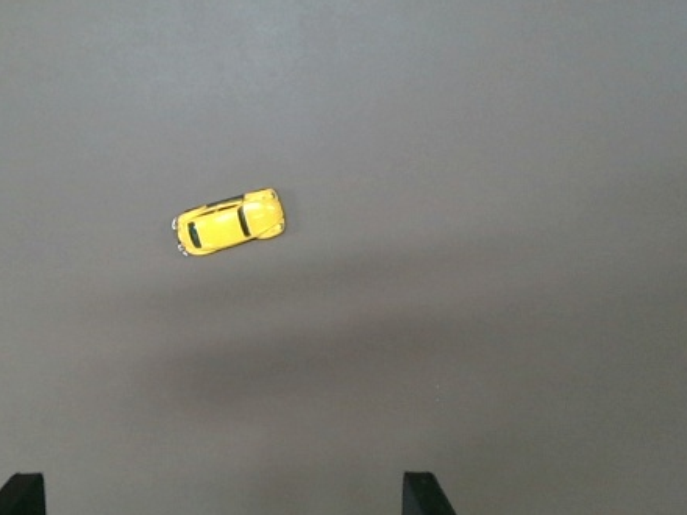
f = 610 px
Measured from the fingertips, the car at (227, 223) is 42.7 centimetres away.
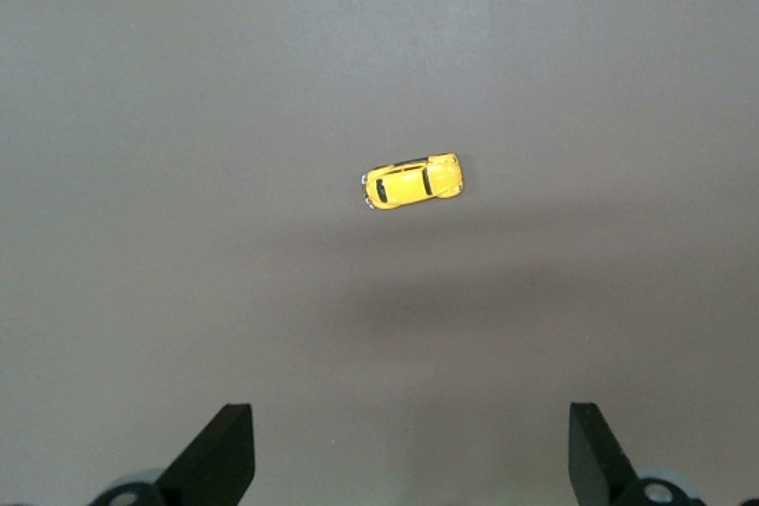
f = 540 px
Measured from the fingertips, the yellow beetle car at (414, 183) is 41.8 centimetres away.
